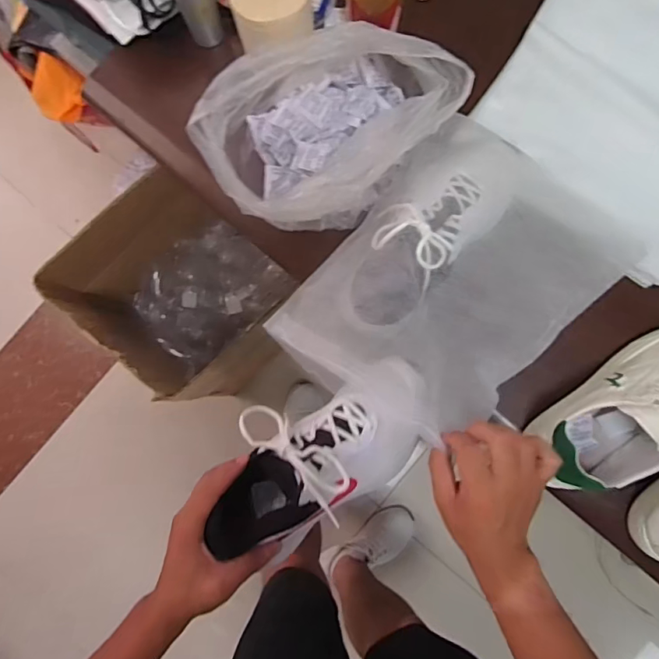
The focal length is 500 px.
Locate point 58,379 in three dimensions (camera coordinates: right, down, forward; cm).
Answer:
(-79.0, 14.7, 146.4)

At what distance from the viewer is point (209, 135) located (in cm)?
52.9

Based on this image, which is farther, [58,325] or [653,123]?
[58,325]

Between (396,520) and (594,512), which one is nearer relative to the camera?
(594,512)

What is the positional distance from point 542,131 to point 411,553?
115.0 cm

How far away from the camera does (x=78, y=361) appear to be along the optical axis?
145.3cm

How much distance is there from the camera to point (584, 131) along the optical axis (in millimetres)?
616

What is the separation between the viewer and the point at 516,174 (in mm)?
611

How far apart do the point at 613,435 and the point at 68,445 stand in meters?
1.41

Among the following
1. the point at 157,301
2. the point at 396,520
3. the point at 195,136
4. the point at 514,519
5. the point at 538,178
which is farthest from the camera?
the point at 396,520

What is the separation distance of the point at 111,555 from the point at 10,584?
11.15 inches

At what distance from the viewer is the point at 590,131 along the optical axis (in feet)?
2.02

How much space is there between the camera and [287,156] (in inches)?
24.30

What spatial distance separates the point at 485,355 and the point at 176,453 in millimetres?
1203

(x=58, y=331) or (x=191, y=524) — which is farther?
(x=58, y=331)

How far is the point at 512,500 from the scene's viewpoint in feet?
1.47

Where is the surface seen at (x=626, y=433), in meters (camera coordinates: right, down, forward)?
(0.351, 0.123, 0.592)

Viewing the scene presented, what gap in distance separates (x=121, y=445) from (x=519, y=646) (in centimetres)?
130.5

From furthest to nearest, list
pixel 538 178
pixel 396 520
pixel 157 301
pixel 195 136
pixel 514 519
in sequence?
pixel 396 520 → pixel 157 301 → pixel 538 178 → pixel 195 136 → pixel 514 519

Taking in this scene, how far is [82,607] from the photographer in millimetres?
1445

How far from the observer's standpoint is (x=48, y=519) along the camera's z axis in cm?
146.7

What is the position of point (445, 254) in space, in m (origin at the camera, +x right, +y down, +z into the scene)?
(0.120, -0.078, 0.522)

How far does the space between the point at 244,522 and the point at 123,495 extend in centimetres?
115.6
